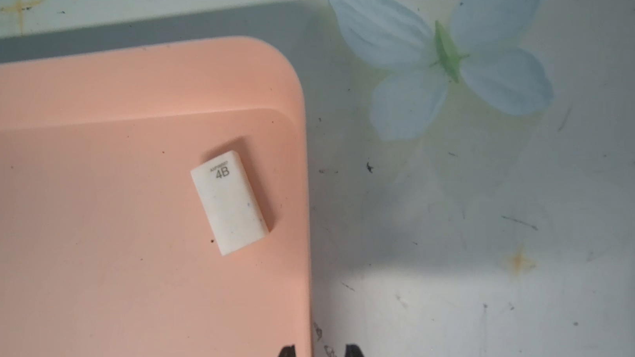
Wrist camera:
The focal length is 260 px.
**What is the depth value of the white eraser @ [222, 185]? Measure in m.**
Roughly 0.143 meters from the viewpoint.

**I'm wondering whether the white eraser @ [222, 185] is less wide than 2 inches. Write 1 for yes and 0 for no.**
1

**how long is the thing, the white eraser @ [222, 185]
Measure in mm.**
About 47 millimeters.

